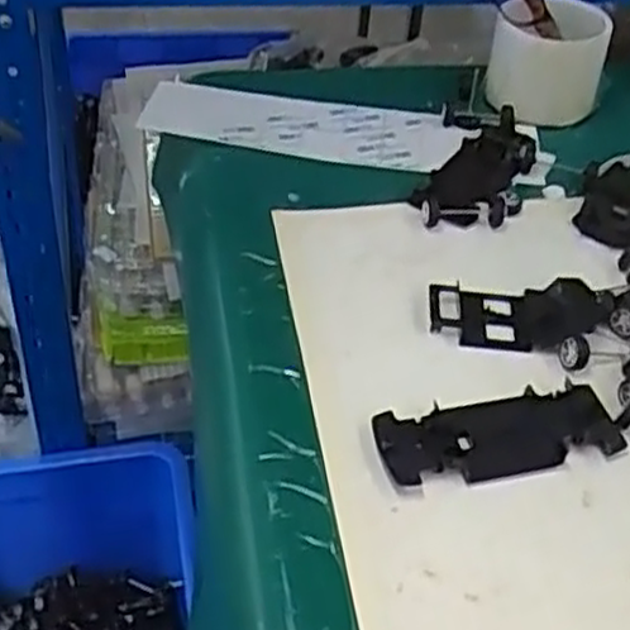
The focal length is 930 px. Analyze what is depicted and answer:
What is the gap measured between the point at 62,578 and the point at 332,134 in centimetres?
68.7

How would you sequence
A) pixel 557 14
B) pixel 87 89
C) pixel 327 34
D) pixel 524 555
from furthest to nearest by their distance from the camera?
pixel 87 89 → pixel 327 34 → pixel 557 14 → pixel 524 555

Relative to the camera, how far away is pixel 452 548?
42.8 cm

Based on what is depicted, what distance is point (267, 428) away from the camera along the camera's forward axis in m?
0.48

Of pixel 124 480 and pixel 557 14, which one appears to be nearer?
pixel 557 14

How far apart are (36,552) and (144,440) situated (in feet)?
0.60

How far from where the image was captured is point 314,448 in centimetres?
46.7

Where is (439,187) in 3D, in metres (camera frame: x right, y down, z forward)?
(0.085, -0.087, 0.627)

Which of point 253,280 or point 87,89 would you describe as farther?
point 87,89

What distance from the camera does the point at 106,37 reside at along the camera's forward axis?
1.68m

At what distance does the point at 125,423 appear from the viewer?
3.422 feet

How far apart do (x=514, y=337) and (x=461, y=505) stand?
0.13 metres

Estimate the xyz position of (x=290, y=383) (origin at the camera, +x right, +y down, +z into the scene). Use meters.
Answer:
(-0.013, 0.036, 0.498)

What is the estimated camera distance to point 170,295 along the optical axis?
896 millimetres

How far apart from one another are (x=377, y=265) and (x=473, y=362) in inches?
3.64

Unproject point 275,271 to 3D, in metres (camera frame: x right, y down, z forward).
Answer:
(-0.024, -0.027, 0.568)

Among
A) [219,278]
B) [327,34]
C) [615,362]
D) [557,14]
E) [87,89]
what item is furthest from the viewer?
[87,89]

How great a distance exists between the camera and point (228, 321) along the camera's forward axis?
1.770ft

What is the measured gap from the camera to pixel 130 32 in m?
1.66

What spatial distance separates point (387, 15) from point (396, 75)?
0.895 feet

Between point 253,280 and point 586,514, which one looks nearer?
point 586,514

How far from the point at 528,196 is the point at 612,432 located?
21.3cm

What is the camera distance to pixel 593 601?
41.5 cm
